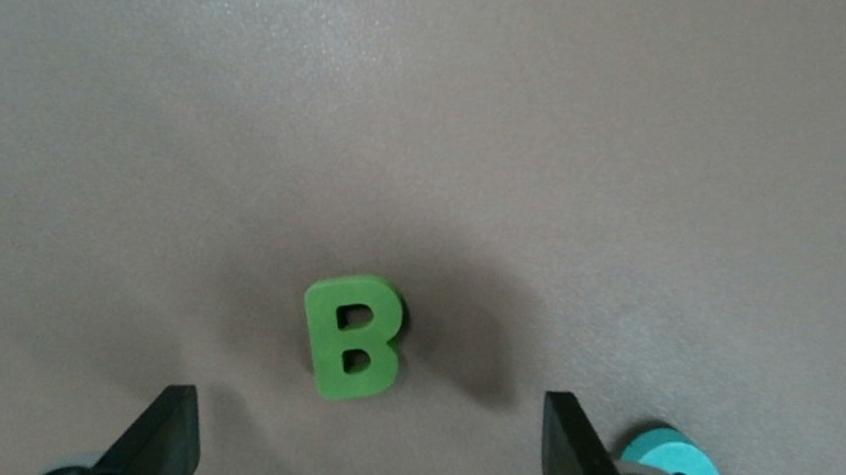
sideways offset of the green letter at pixel x=354, y=356 from fingertips: Left: 0.004 meters.
tool-frame up/down offset to the green letter at pixel x=354, y=356: Up: 0.019 meters.
